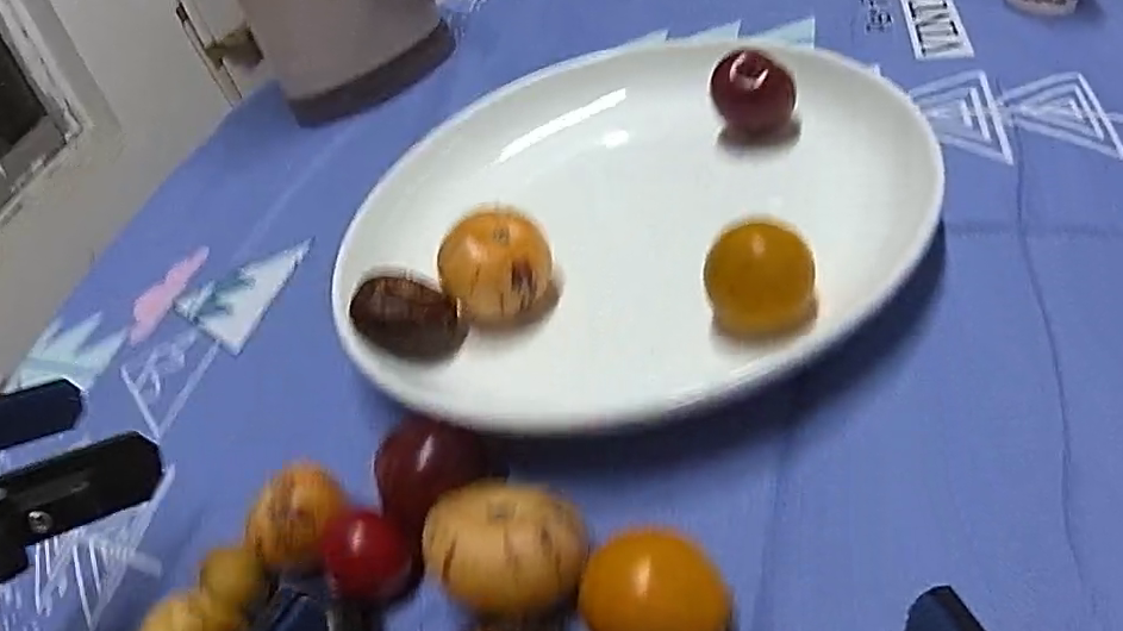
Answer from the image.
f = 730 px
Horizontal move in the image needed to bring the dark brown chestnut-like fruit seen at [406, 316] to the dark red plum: right.
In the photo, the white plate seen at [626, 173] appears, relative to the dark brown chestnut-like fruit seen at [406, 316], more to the right.
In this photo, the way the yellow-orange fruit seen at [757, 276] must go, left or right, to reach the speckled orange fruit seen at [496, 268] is left.
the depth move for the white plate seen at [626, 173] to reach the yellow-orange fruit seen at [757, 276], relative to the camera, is closer
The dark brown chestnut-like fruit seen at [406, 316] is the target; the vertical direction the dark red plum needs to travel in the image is down.
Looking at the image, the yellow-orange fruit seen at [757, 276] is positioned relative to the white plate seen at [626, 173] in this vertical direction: down.
